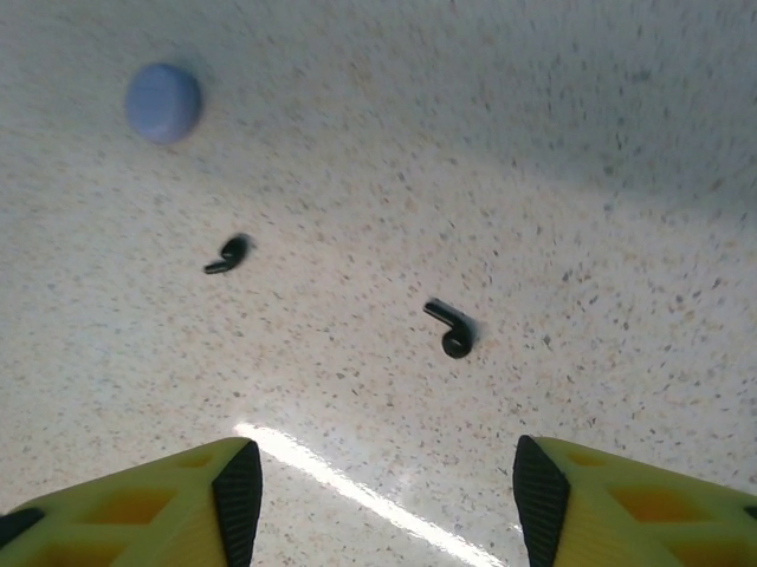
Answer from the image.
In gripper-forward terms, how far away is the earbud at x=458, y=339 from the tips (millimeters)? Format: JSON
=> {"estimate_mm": 127}
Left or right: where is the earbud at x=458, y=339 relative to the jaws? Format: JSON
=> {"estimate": "right"}
